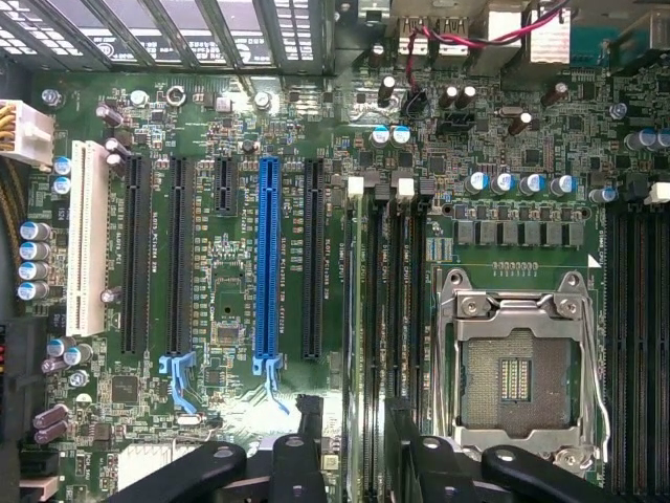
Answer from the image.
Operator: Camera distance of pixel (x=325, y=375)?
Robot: ~194mm
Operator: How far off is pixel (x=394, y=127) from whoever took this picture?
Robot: ~194mm
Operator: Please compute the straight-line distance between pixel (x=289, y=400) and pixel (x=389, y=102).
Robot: ~150mm
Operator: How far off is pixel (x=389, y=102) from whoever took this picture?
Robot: ~198mm
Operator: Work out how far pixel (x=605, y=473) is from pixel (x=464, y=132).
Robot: ~175mm
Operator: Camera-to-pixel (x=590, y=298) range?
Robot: ~197mm
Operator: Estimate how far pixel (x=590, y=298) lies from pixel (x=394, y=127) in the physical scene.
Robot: ~125mm
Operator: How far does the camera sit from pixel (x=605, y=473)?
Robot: ~193mm
